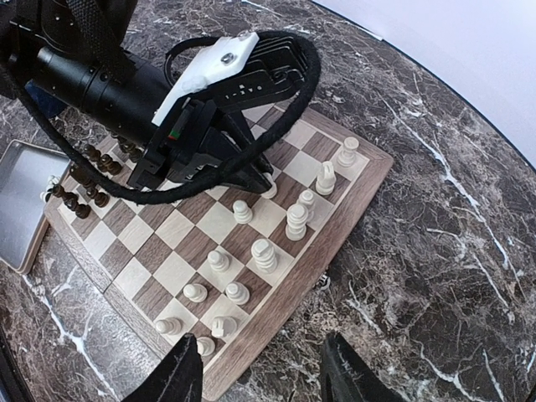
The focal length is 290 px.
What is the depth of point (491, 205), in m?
0.28
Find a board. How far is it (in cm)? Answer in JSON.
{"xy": [140, 251], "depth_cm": 25.2}
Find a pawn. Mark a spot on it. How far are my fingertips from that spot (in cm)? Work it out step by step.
Where the fingertips would meet: at (261, 347), depth ≈ 9.4 cm
Pawn: at (196, 292), depth ≈ 22.5 cm
Forward = object depth - fingertip depth = 22.5 - 9.4 = 13.1 cm
Right of the fingertips ≈ -5.3 cm
Down from the fingertips ≈ 2.3 cm
Straight-line distance = √(forward² + right² + down²) = √(13.1² + (-5.3)² + 2.3²) = 14.3 cm
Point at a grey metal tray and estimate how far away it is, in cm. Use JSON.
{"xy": [27, 165], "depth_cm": 33.2}
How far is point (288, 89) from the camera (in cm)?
13.2
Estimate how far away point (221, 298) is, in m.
0.23
